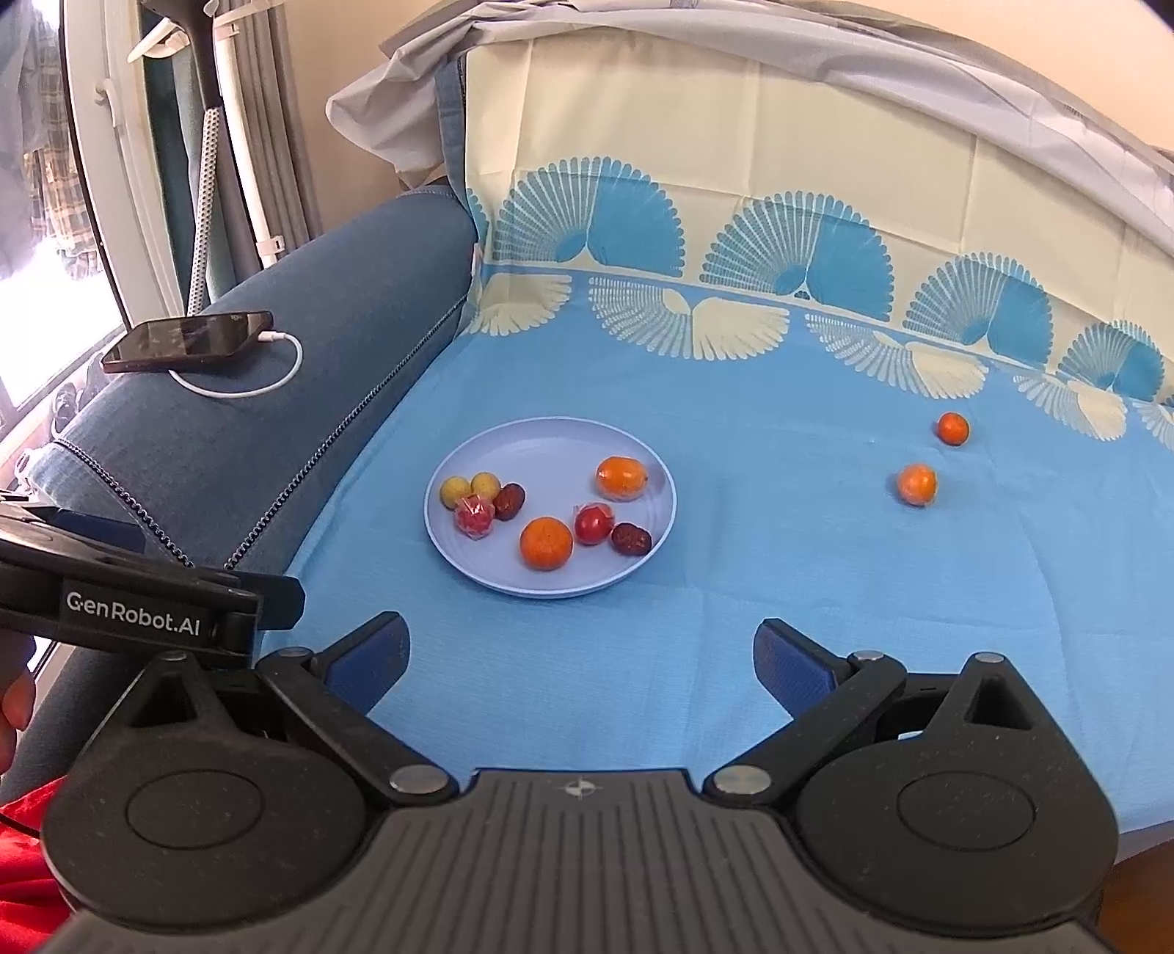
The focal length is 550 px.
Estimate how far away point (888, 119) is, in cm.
51.5
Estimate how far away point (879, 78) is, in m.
0.479
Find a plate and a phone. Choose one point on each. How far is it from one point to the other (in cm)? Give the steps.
Plate: at (548, 455), depth ≈ 48.9 cm
Phone: at (202, 339), depth ≈ 35.3 cm
Gap across the image ≈ 29.1 cm
Depth gap = 48.9 - 35.3 = 13.6 cm
Total distance = √(gap across the image² + depth gap²) = √(29.1² + 13.6²) = 32.1 cm
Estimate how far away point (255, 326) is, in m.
0.369
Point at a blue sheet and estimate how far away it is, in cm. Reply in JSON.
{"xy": [1041, 555], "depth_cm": 38.2}
